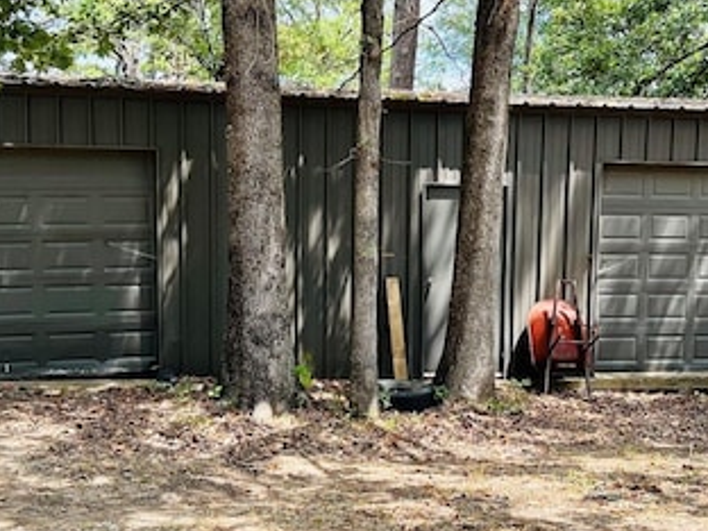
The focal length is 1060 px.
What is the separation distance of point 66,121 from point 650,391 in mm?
5371

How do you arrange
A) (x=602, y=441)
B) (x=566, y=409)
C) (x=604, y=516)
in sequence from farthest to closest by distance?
(x=566, y=409)
(x=602, y=441)
(x=604, y=516)

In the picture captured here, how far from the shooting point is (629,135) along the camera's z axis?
916 centimetres

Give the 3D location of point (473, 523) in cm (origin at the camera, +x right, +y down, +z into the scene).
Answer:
(52, 112, 452)

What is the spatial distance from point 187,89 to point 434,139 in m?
2.09

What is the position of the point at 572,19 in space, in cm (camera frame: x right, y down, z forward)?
(315, -352, 1530)

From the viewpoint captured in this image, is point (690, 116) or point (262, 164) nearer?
point (262, 164)

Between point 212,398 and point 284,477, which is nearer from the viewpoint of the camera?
point 284,477

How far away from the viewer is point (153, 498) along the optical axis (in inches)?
197

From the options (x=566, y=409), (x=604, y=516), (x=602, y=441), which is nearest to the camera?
(x=604, y=516)

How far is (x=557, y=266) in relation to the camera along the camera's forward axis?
9.15 m

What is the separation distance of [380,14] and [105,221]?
314 centimetres

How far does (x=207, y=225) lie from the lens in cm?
877

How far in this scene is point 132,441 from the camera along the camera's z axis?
6429 millimetres

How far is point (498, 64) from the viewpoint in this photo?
7648 millimetres

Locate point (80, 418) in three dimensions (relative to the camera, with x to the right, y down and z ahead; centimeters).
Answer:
(-184, 103, 716)

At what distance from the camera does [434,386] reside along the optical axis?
25.8 ft

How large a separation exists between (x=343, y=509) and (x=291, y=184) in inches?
176

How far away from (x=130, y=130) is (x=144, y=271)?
1.14 meters

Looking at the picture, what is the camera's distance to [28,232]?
338 inches

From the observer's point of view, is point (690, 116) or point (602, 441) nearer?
point (602, 441)

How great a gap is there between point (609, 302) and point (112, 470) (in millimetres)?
5130

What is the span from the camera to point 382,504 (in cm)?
489
